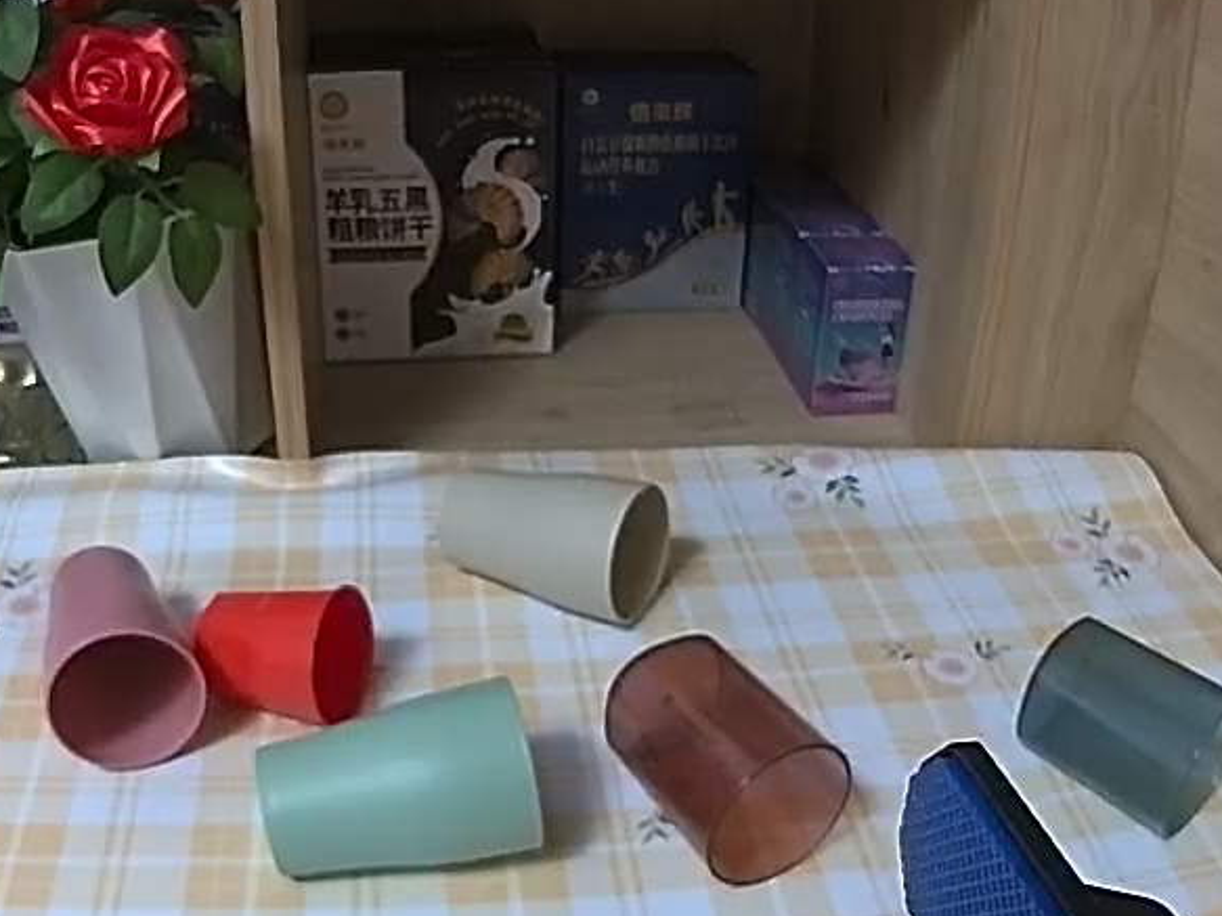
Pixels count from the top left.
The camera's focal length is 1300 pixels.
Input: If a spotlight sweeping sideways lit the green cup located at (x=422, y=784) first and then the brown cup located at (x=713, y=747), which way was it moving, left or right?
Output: right
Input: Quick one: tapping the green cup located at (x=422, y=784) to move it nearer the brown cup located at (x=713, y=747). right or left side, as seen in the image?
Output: left
